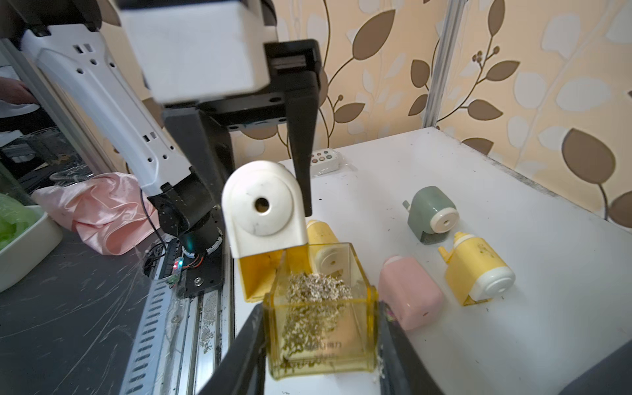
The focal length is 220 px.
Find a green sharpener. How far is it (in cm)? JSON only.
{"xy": [432, 214], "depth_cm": 36.7}
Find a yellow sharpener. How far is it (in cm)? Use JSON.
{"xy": [475, 270], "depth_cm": 29.1}
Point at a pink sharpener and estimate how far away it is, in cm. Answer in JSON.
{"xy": [410, 294], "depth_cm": 26.6}
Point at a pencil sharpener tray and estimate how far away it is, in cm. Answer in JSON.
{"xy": [319, 341], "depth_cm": 8.5}
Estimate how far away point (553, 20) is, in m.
0.44
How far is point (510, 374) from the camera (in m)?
0.26
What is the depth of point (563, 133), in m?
0.46
